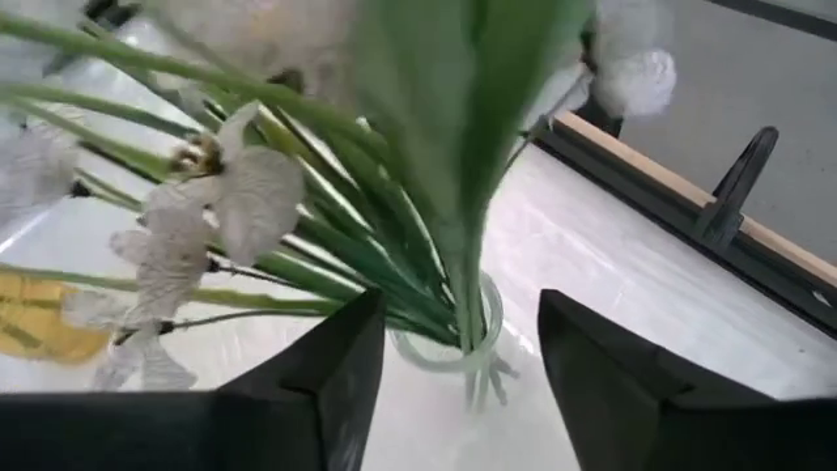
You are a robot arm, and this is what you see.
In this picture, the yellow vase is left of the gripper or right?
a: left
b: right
a

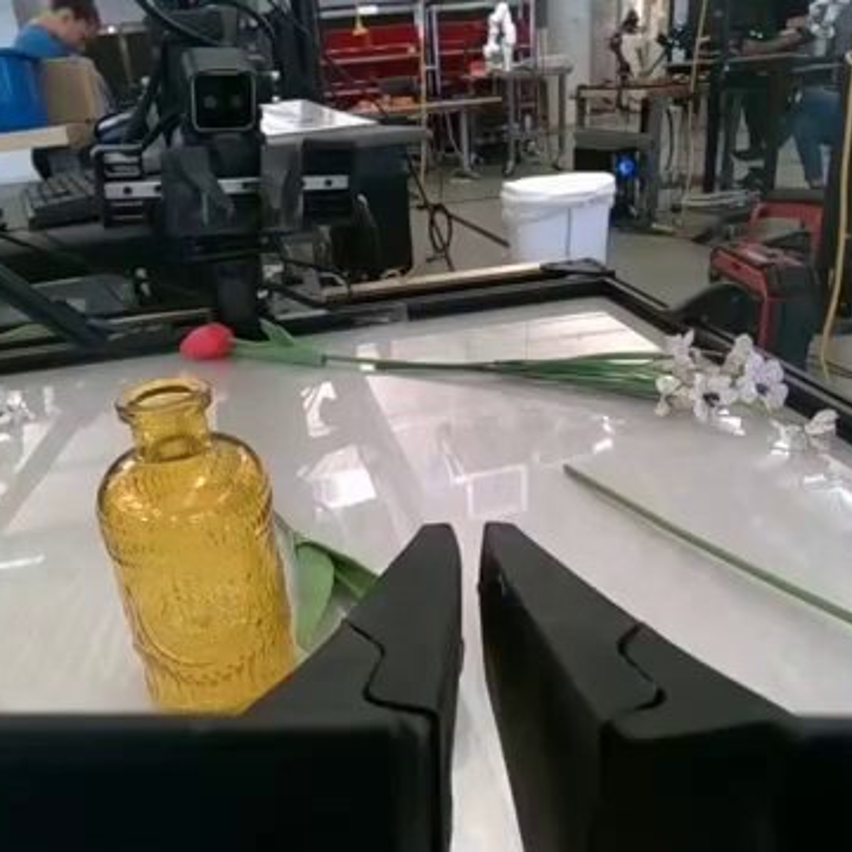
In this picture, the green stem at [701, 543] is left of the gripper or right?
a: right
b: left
a

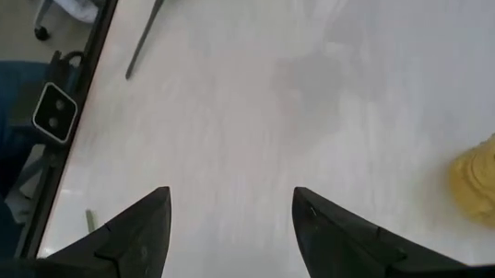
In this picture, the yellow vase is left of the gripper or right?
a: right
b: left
a

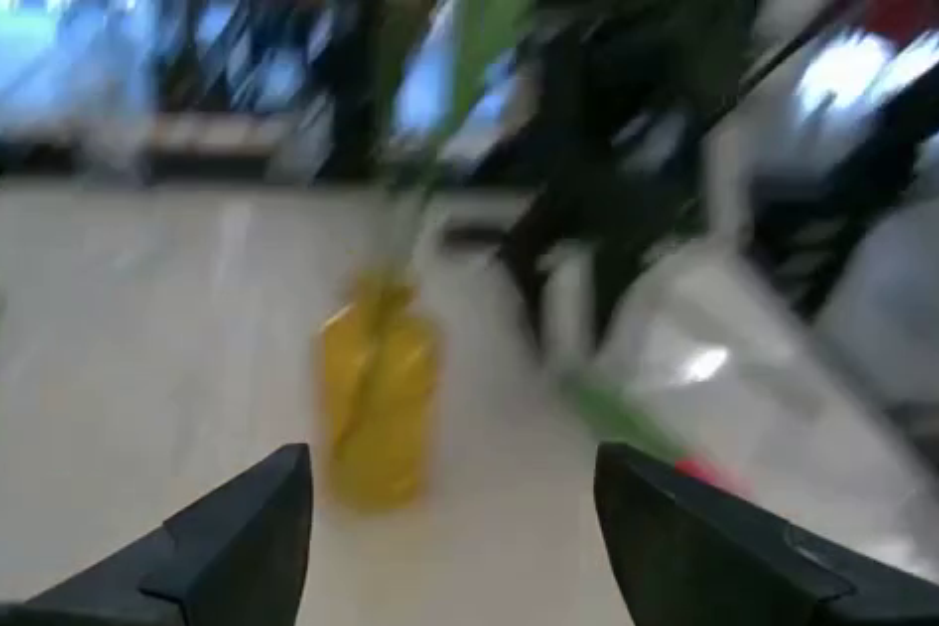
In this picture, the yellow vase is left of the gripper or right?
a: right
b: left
b

